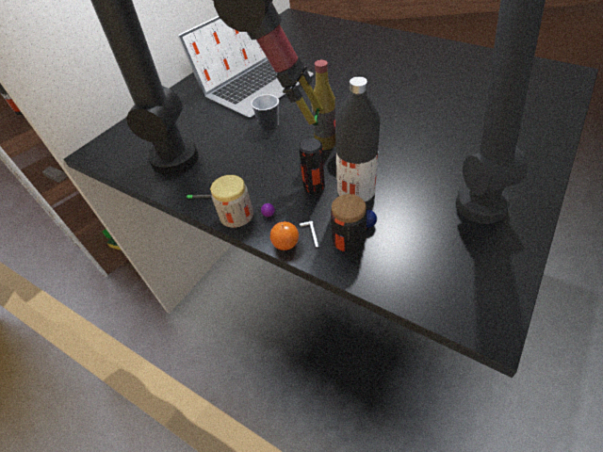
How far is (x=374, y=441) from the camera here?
4.541ft

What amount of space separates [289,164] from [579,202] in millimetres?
1771

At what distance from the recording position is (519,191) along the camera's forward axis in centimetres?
91.5

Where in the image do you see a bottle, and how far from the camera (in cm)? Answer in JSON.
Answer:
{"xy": [328, 104], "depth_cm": 97.4}

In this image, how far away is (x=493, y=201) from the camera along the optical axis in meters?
0.835

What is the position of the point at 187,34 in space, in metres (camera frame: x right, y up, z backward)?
(-0.331, 0.563, -1.186)

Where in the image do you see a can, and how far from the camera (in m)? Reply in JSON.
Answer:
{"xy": [312, 166], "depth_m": 0.898}

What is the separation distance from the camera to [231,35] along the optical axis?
1.285 meters

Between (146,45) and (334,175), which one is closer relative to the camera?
(146,45)

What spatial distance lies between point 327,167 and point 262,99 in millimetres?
300

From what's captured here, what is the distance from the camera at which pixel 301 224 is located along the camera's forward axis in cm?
90.2

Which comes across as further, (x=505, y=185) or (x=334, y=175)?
(x=334, y=175)

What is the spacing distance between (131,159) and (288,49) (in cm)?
56.9

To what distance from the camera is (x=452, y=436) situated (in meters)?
1.365

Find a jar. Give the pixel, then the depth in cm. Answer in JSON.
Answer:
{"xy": [349, 222], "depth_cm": 77.3}

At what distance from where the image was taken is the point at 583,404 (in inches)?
54.40

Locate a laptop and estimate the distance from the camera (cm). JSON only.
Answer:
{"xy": [230, 66], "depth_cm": 131.7}

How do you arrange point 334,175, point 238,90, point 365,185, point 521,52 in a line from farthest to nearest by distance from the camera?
point 238,90 → point 334,175 → point 365,185 → point 521,52

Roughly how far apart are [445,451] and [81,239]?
1685 millimetres

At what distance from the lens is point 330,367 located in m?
1.570

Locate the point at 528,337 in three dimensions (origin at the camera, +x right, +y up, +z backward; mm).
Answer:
(929, -457, -1563)
